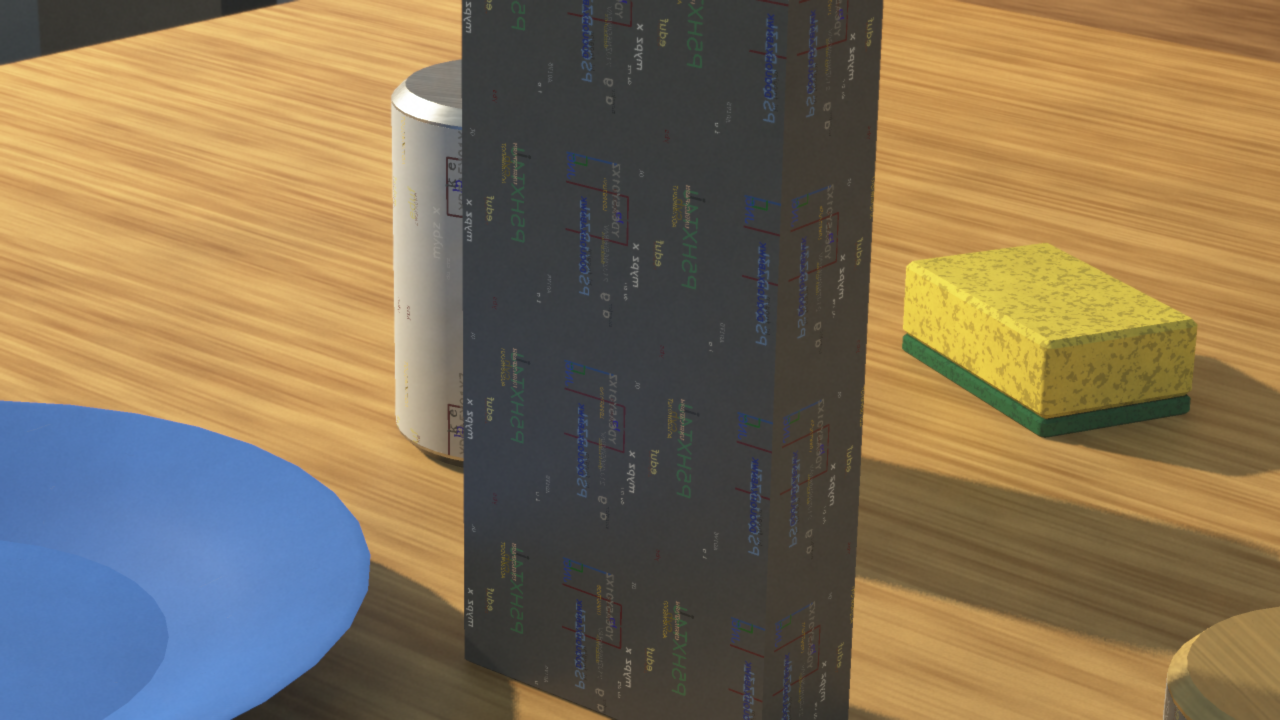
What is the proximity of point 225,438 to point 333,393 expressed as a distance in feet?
0.343

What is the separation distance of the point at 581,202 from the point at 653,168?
0.079 feet

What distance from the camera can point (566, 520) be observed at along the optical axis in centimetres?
66.7

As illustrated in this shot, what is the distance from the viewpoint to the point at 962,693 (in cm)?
69.2

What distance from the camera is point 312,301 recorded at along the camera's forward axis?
0.961 meters

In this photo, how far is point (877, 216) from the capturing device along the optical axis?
1065 millimetres

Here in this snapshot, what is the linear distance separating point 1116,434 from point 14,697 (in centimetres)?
35.7

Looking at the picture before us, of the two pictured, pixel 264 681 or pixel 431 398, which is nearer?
pixel 264 681

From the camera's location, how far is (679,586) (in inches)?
25.55

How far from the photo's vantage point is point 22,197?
106.9 cm

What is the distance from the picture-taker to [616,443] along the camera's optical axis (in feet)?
2.131

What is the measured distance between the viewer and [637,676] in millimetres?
665

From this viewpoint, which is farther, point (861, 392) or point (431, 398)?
point (431, 398)

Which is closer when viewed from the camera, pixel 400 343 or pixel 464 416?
pixel 464 416

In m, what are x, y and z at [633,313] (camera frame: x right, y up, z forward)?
(-0.001, 0.011, 0.635)

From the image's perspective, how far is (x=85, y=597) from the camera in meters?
0.725

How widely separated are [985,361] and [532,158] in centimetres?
27.3

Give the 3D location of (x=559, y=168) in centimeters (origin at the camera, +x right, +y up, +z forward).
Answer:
(-1.9, 4.4, 63.8)

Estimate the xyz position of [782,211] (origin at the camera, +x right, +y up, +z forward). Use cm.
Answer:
(3.1, 3.2, 60.1)

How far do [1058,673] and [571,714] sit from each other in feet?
0.413

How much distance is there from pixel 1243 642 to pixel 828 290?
12.8 cm

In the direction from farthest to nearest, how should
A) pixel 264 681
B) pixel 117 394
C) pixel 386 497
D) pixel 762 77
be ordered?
pixel 117 394
pixel 386 497
pixel 264 681
pixel 762 77

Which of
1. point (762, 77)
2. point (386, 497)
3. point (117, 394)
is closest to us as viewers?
point (762, 77)
